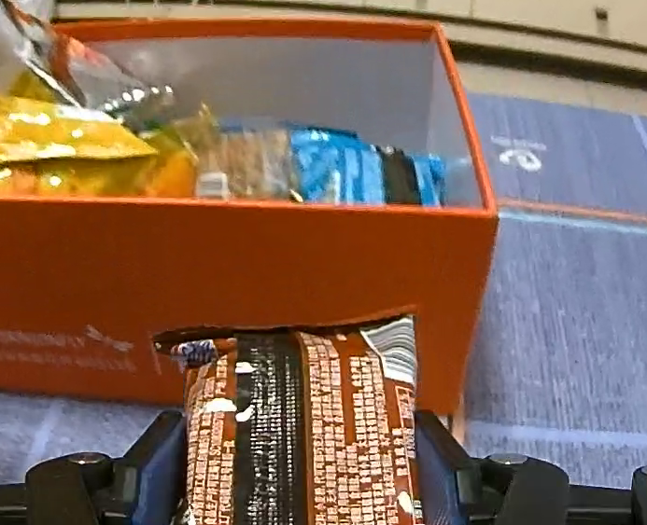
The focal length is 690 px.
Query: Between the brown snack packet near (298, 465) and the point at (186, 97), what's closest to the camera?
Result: brown snack packet near (298, 465)
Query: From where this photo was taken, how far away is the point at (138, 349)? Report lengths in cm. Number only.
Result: 25.6
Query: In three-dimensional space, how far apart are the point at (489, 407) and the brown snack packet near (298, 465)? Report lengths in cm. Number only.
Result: 18.0
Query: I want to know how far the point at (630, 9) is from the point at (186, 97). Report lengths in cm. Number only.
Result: 130.0
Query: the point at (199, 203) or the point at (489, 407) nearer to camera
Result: point at (199, 203)
